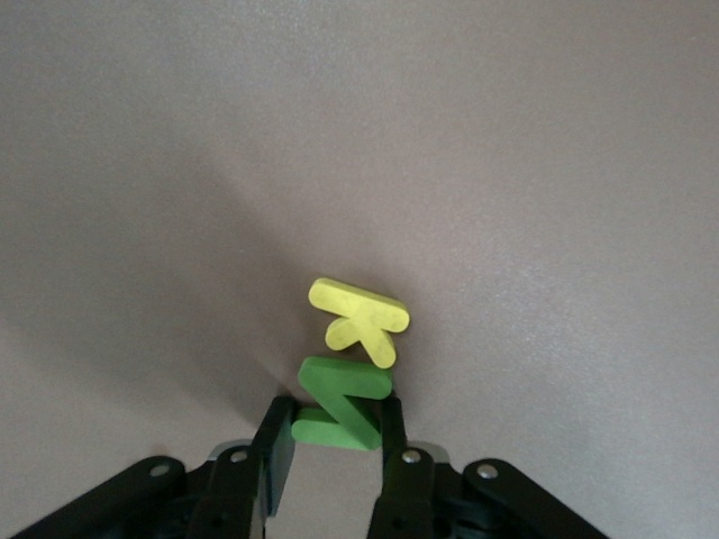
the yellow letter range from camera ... 6 inches
